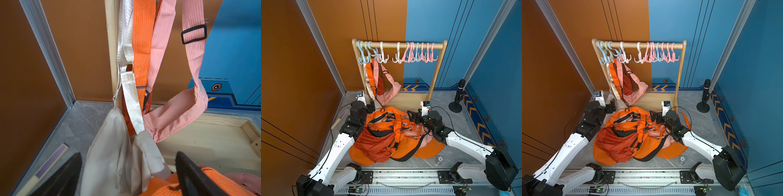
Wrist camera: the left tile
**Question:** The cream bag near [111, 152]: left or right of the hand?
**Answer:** left

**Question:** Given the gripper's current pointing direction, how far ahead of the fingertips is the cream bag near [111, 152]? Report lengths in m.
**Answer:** 0.129 metres

